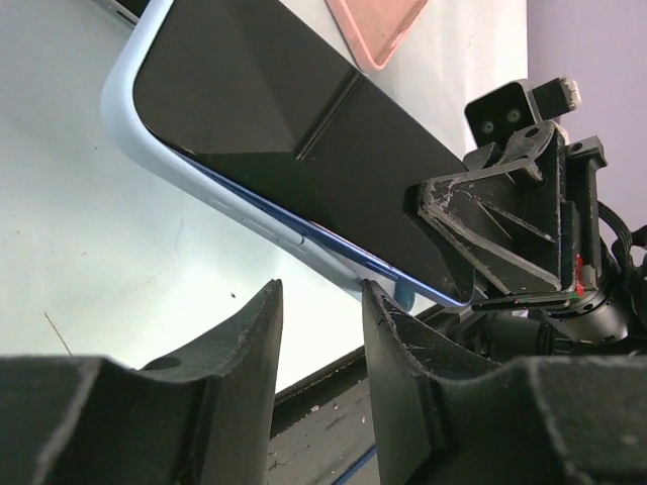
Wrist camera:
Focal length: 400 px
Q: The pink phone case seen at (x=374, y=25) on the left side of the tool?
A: Nope.
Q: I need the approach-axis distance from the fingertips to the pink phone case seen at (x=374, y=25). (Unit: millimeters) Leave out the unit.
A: 221
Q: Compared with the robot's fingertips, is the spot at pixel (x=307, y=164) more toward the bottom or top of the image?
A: Top.
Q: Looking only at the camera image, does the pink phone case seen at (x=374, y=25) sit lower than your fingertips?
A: Nope.
